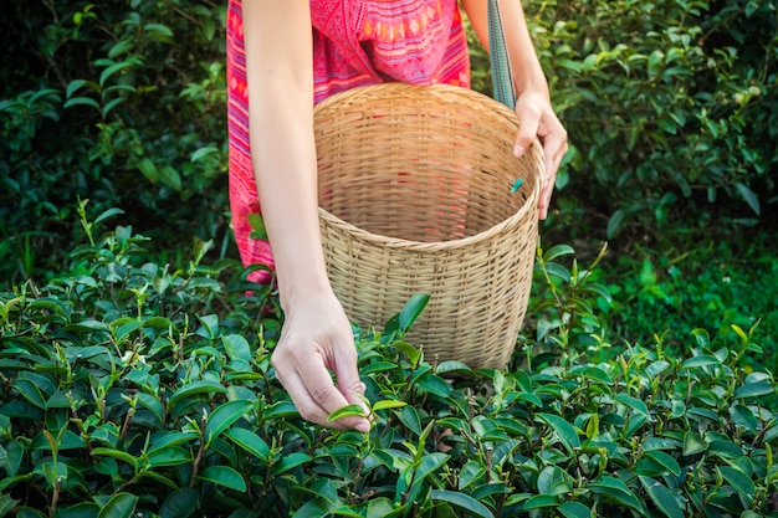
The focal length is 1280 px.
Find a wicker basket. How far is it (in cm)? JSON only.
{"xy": [429, 215], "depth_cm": 169.1}
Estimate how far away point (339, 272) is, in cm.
140.5
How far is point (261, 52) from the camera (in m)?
1.223
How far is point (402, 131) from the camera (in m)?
1.606
